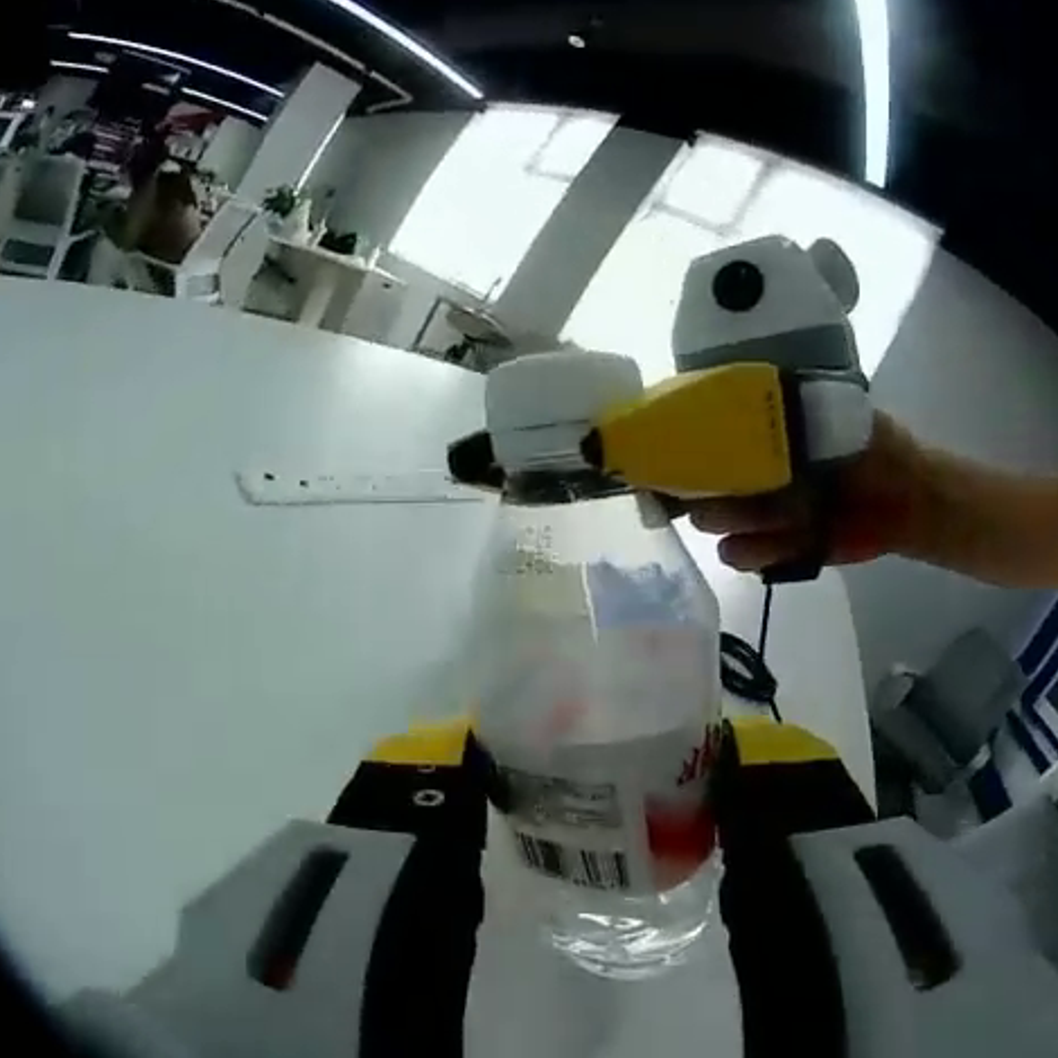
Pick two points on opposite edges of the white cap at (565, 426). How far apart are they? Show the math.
Physical size ≈ 2.2 cm
Edges: (561, 353), (568, 468)
Apparent size = sqrt((568 - 561)^2 + (468 - 353)^2) = 115 px
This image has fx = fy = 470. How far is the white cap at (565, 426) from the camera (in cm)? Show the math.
Distance from the camera = focal length * physical size / apparent size = 470 * 2.2 / 115 = 9.0 cm
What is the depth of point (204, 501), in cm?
25.4
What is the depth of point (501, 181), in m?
3.200
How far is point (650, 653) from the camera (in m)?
0.082
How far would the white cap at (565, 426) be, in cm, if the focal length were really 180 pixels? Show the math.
Distance from the camera = focal length * physical size / apparent size = 180 * 2.2 / 115 = 3.4 cm
